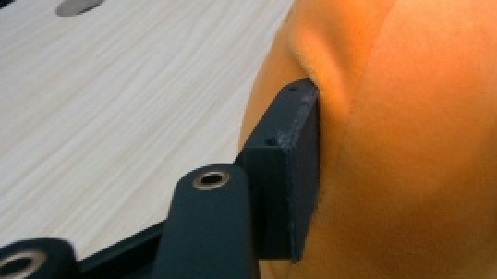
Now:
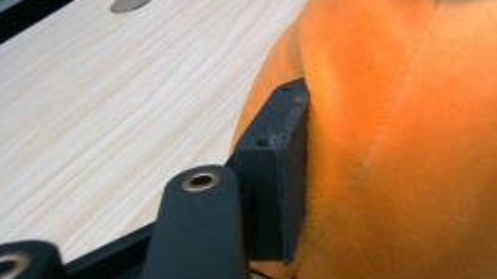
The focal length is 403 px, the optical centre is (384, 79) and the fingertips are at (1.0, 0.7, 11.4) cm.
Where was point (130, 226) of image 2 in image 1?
[105, 229]
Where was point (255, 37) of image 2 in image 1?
[219, 38]
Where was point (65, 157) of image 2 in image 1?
[24, 166]
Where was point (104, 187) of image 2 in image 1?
[72, 193]
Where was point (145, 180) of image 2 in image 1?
[116, 183]
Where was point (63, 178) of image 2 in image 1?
[26, 185]
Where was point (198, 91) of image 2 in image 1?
[164, 93]
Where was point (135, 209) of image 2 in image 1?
[108, 213]
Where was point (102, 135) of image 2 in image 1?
[64, 141]
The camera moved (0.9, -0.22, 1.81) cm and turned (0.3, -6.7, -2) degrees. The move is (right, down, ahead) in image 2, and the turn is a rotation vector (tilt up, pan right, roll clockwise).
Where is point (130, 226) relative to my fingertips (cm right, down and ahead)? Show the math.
Match in image 1: (105, 229)
Lens distortion: small
With the camera's turn undone = (105, 229) rotated by (-0.3, 6.7, 2) degrees = (165, 212)
Shift in x = 165 - 130 = 35 px
Pixels from centre = 165 - 384 = -219 px
Depth = (focal length * move right - pixels from centre * move ahead) / shift = (403 * 0.9 - (-219) * 1.81) / 35 = (362.7 - (-396.39)) / 35 = 759.09 / 35 = 21.7 cm
Right of the camera ~ -13.9 cm
Down from the camera ~ 8.0 cm
Offset = (right, down, depth) - fingertips = (-13.9, 8.0, 21.7) - (1.0, 0.7, 11.4) = (-14.9, 7.3, 10.3) cm
Between the fingers? no
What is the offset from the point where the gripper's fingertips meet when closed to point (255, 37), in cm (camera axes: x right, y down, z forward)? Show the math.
Match in image 1: (219, 38)
Lens distortion: small
With the camera's turn undone = (219, 38) rotated by (-0.3, 6.7, 2) degrees = (273, 37)
Shift in x = 273 - 255 = 18 px
Pixels from centre = 273 - 384 = -111 px
Depth = (focal length * move right - pixels from centre * move ahead) / shift = (403 * 0.9 - (-111) * 1.81) / 18 = (362.7 - (-200.91)) / 18 = 563.61 / 18 = 31.3 cm
Right of the camera = (x - centre x) * depth / focal length = (255 - 384) * 31.3 / 403 = -10.0 cm
Down from the camera = (y - centre y) * depth / focal length = (37 - 79) * 31.3 / 403 = -3.3 cm
Offset = (right, down, depth) - fingertips = (-10.0, -3.3, 31.3) - (1.0, 0.7, 11.4) = (-11.0, -4.0, 19.9) cm
Between the fingers? no
